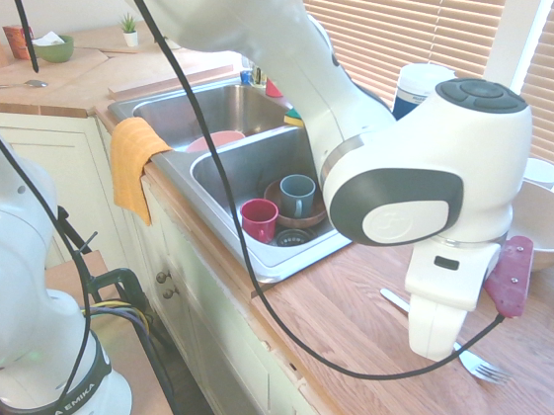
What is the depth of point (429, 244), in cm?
37.9
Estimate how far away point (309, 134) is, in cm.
41.7
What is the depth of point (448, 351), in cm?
37.1
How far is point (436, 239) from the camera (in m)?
0.373
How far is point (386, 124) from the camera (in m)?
0.362
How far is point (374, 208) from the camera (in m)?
0.312
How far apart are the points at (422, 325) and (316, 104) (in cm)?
23.9
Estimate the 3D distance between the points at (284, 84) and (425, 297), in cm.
23.9
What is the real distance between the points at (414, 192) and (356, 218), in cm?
5.0
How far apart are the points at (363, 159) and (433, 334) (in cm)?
18.7
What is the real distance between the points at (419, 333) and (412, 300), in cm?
3.4
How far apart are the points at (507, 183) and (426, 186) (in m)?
0.071
